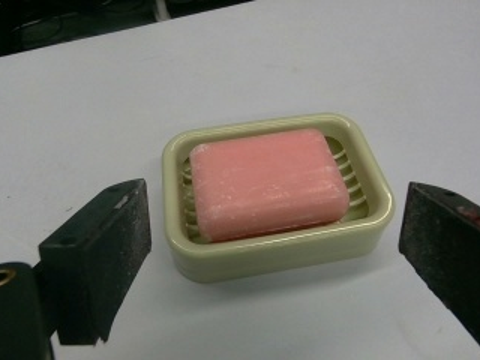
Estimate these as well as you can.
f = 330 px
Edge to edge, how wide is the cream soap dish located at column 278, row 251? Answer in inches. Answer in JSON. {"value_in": 4.7}
